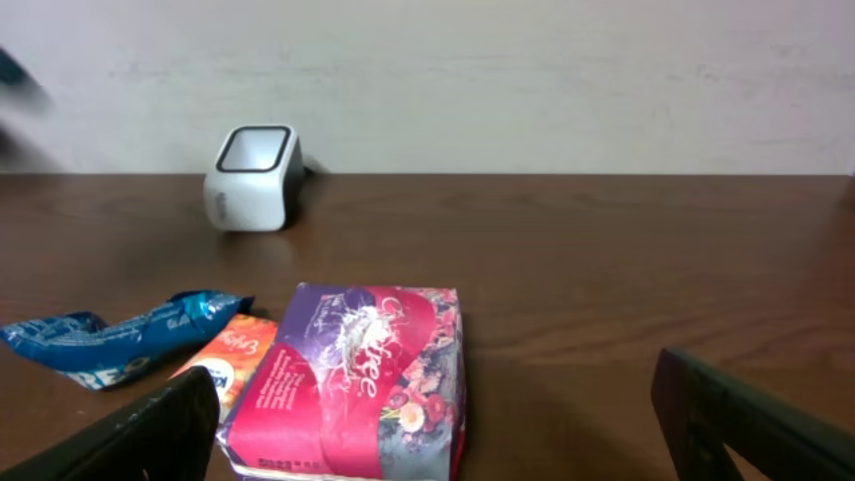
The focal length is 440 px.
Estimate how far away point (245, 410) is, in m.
0.219
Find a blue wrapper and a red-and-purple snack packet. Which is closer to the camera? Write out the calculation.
Blue wrapper: pixel (99, 353), depth ≈ 27.4 cm
Red-and-purple snack packet: pixel (349, 412), depth ≈ 21.8 cm
Depths: 21.8 < 27.4
Closer: red-and-purple snack packet
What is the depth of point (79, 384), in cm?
30.5
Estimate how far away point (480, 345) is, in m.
0.332
